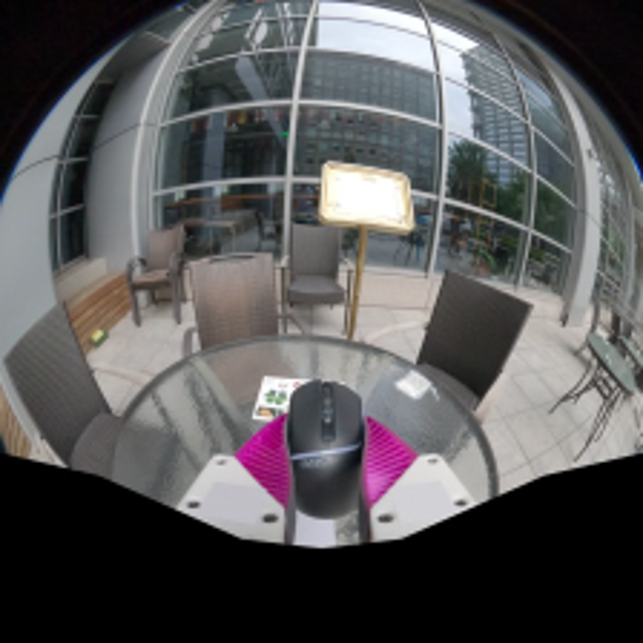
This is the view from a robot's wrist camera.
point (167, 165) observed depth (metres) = 2.39
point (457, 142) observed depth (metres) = 2.27
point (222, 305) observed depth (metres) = 1.36
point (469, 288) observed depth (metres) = 1.12
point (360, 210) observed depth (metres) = 1.02
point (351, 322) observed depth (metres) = 1.35
